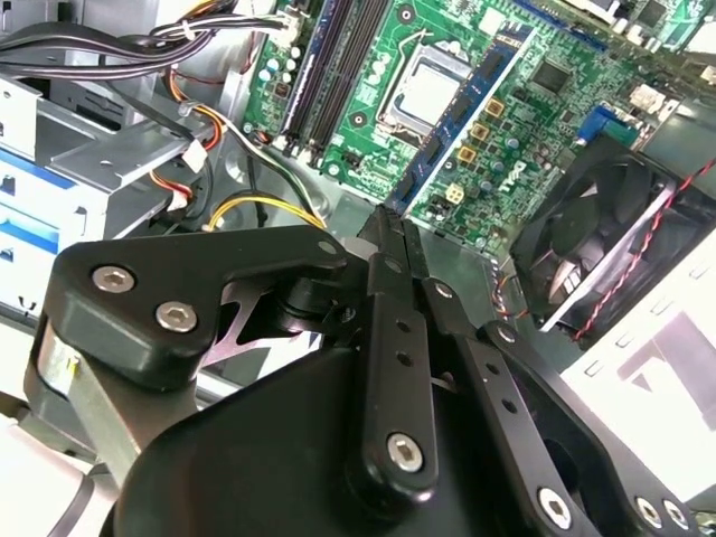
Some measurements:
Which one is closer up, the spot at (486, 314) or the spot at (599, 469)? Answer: The spot at (599, 469)
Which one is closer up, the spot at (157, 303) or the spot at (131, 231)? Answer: The spot at (157, 303)
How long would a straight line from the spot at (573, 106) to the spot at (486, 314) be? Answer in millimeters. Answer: 155 millimeters
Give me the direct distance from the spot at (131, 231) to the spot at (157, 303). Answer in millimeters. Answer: 235 millimeters
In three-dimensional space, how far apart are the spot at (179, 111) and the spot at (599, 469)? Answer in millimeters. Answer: 317 millimeters
